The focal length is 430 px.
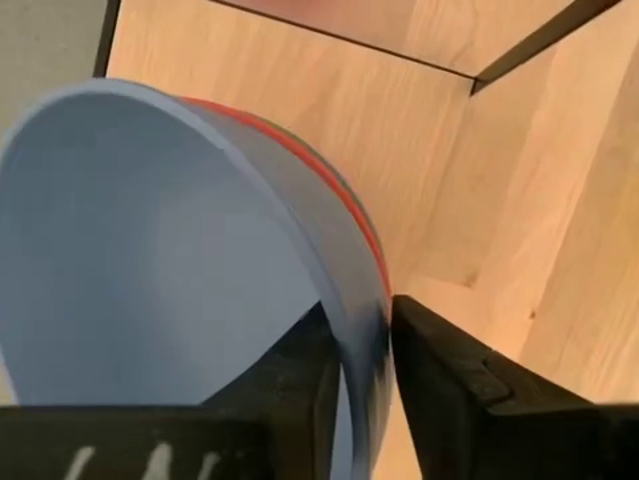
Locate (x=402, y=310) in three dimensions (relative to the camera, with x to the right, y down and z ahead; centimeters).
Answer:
(1.9, 1.6, 9.7)

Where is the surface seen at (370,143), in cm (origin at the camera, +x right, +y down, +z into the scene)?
(2.9, -5.5, 24.5)

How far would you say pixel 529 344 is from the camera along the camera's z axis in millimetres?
294

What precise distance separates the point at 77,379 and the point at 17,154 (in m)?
0.077

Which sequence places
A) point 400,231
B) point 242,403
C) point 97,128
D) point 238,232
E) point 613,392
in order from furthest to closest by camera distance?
point 613,392, point 400,231, point 238,232, point 97,128, point 242,403

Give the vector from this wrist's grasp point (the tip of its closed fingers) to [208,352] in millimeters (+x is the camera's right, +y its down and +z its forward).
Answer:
(-56, 23, 56)

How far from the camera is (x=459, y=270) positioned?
0.291 m

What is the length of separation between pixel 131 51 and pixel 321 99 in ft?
0.365

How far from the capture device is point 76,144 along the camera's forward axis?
0.409 ft

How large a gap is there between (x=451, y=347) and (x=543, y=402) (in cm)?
2.0

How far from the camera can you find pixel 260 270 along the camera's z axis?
15.5cm

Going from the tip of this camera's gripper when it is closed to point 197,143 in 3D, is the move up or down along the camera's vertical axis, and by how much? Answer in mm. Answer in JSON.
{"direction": "up", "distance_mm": 50}

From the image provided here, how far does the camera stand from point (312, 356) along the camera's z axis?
0.072 meters

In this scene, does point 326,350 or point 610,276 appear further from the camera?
point 610,276

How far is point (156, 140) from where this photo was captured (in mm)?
133

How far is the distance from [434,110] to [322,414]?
212 millimetres

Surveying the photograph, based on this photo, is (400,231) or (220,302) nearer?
(220,302)

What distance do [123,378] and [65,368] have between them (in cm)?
1.9

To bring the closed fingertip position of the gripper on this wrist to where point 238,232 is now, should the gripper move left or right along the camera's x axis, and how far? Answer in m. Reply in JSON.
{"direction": "left", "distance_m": 0.042}

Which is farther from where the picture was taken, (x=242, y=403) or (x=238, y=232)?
(x=238, y=232)

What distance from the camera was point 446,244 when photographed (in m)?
0.289

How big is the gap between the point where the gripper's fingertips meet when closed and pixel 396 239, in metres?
0.165

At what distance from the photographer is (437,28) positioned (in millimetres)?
273

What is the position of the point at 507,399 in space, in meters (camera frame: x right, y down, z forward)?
(0.026, 0.022, 0.058)

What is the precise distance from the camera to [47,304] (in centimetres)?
14.6

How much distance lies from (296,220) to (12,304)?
0.113 m

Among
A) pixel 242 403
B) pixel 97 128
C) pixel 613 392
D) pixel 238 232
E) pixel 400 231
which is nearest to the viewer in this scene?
pixel 242 403
